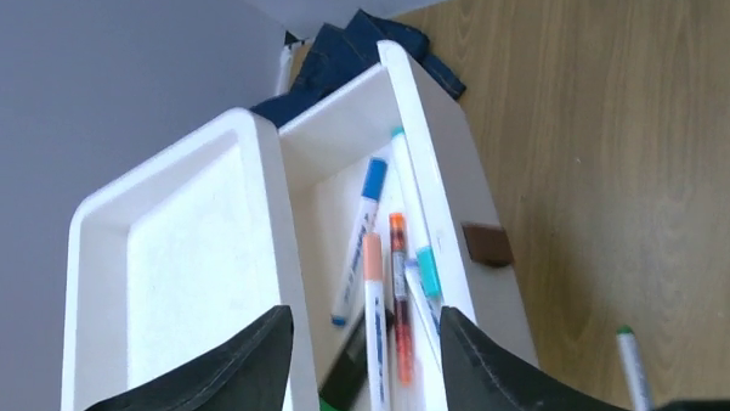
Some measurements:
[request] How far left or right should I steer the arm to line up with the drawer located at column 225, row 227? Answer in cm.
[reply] 10.1 left
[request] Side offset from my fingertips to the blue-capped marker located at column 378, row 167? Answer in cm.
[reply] 0.1 right
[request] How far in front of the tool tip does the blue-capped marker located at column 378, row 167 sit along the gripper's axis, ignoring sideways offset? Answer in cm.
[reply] 18.7
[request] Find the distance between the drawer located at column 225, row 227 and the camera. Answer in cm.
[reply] 31.7
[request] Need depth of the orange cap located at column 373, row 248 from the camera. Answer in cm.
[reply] 32.1
